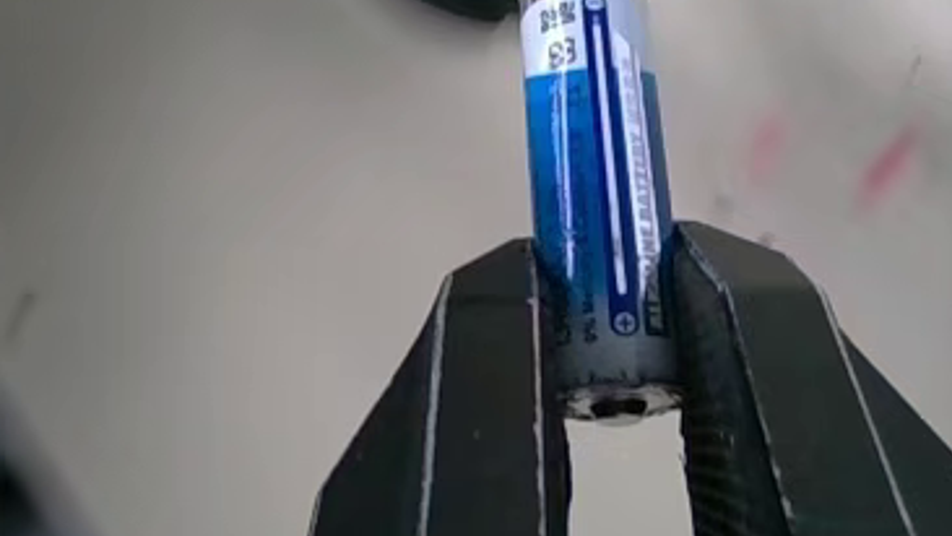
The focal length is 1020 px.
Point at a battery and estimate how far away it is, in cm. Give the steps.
Location: (596, 173)
Edges: (528, 181), (663, 173)
Size in pixels = sqrt((663 - 528)^2 + (181 - 173)^2) = 135 px
Physical size ≈ 1.3 cm
Depth = focal length * physical size / size in pixels = 1020 * 1.3 / 135 = 9.8 cm
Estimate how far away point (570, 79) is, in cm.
10.4
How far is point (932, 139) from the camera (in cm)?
15.9
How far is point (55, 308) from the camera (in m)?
0.18
